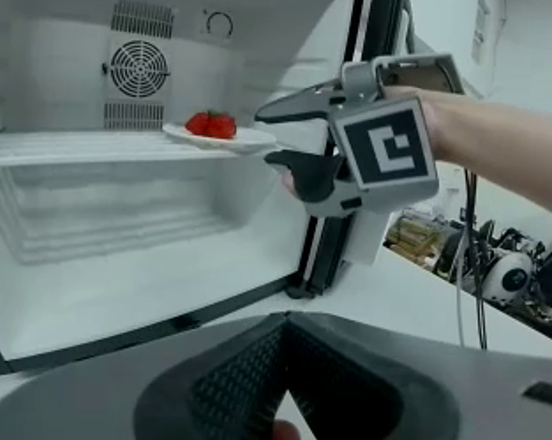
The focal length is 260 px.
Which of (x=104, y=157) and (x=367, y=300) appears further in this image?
(x=367, y=300)

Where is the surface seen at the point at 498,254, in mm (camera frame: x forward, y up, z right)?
(1551, -285, 1545)

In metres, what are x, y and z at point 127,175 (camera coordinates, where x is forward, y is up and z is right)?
(0.387, 0.067, -0.236)

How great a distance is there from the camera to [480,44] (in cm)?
159.3

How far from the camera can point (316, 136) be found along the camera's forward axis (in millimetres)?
332

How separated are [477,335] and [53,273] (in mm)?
634

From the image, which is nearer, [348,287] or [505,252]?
[348,287]

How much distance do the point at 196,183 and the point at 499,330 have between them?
0.615 metres

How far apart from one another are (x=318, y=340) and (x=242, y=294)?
0.277 m

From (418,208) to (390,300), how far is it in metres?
1.839

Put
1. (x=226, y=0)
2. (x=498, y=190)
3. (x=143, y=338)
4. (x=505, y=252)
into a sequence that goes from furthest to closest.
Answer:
(x=498, y=190), (x=505, y=252), (x=226, y=0), (x=143, y=338)

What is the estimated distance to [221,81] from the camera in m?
0.407

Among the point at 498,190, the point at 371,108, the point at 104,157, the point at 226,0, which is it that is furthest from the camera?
the point at 498,190

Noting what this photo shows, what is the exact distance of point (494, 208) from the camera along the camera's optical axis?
7.141 ft

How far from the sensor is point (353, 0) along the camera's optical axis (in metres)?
0.253

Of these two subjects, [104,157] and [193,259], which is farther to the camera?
[193,259]

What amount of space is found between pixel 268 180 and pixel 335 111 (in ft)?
0.859

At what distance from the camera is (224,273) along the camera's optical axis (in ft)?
1.203

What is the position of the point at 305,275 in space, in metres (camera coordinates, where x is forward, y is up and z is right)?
(0.414, -0.087, 0.046)

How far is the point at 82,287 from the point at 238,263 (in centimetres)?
21.1

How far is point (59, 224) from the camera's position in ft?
1.117

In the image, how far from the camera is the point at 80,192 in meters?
0.348

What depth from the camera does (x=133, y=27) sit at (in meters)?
0.286
